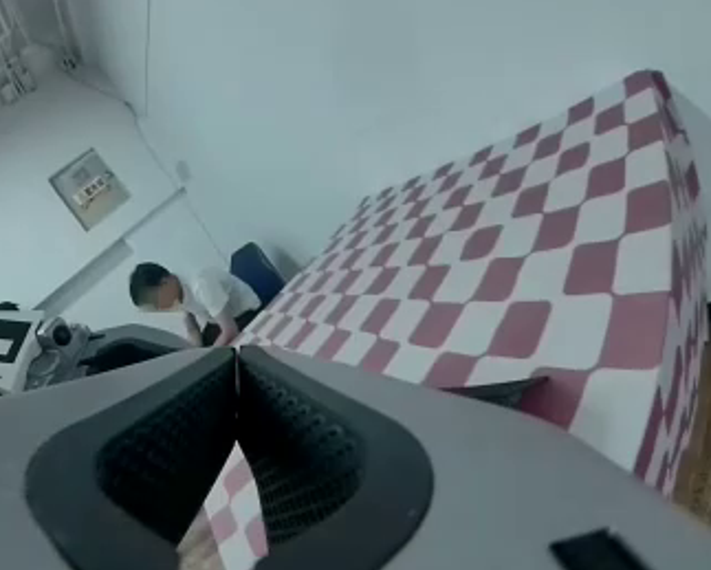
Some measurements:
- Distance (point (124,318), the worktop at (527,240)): 2.598 metres
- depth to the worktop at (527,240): 0.527 metres
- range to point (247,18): 0.852 metres
